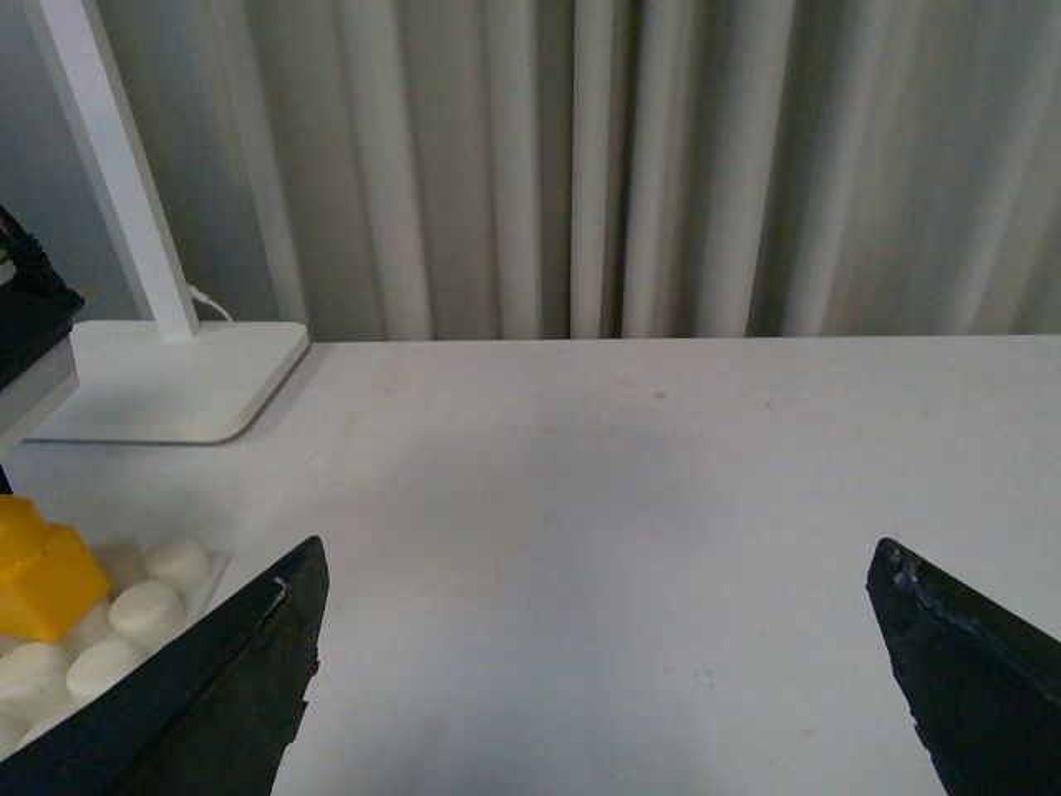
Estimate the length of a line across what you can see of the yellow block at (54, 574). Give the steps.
Actual span ~ 4.9 cm
Opposite edges: (54, 524), (54, 640)
Apparent span = 640 - 524 = 116 px
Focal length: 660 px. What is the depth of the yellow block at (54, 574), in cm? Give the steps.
Distance = focal length * actual span / apparent span = 660 * 4.9 / 116 = 27.9 cm
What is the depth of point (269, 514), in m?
0.38
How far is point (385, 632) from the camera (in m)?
0.31
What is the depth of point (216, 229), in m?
0.60
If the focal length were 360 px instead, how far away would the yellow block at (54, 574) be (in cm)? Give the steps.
Distance = focal length * actual span / apparent span = 360 * 4.9 / 116 = 15.2 cm
